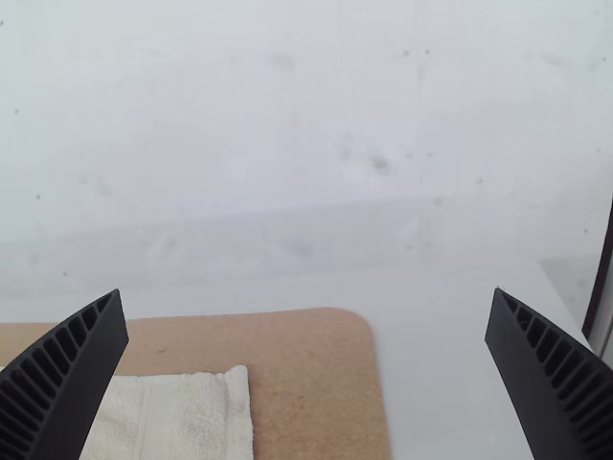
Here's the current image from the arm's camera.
Q: Report the depth value at the point at <98, 164>. Roughly is fine.
A: About 0.75 m.
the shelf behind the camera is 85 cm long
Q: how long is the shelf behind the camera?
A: the shelf behind the camera is 85 cm long.
Q: what is distance of the point at <230, 109> to the camera
Roughly is fine.
A: About 0.72 m.
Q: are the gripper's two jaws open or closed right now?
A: open, nothing between them
Q: which is nearer, the point at <514, 268> or the point at <264, 260>
A: The point at <514, 268>.
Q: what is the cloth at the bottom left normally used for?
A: it's normally used for drying or wiping things.
Q: How far away does the towel located at <192, 413> sit from the point where this was shot? Roughly is fine.
A: About 0.36 m.
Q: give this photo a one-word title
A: towel
